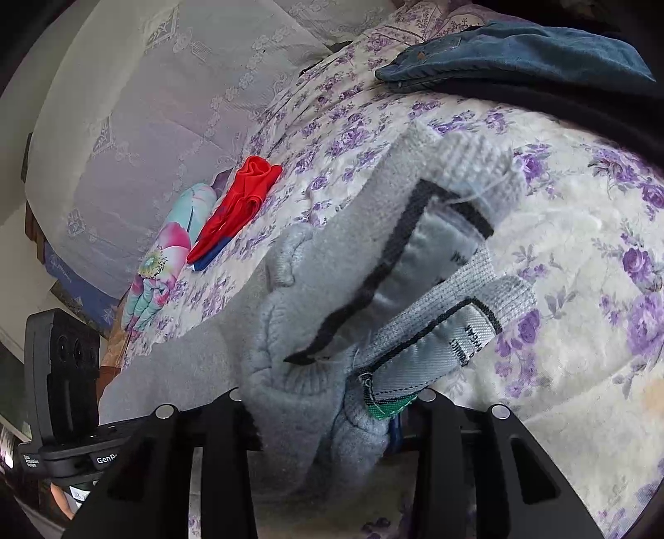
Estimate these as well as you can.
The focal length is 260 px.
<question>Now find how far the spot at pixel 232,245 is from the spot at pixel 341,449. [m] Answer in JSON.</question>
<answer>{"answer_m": 0.365}</answer>
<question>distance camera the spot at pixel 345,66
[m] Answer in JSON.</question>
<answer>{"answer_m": 0.425}</answer>
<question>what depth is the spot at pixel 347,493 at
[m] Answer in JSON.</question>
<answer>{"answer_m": 0.073}</answer>
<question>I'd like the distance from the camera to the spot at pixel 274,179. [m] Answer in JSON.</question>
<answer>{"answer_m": 0.421}</answer>
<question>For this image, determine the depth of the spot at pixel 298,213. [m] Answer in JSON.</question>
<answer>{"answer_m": 0.263}</answer>
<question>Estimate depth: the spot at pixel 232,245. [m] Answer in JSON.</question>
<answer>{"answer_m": 0.379}</answer>
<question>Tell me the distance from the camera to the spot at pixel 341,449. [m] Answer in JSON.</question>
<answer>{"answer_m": 0.072}</answer>
